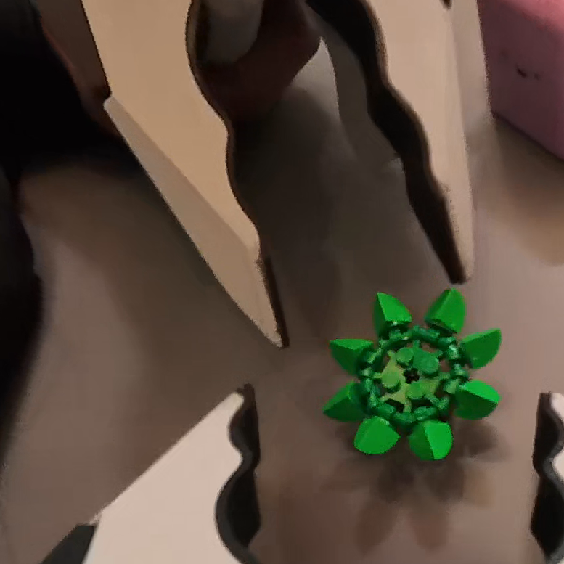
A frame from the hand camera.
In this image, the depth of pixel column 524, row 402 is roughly 15.2 cm.
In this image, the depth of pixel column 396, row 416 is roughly 14.4 cm.
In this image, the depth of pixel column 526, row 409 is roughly 15.0 cm.
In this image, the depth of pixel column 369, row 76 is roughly 16.6 cm.
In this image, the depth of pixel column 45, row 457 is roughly 21.7 cm.
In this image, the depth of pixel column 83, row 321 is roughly 24.9 cm.
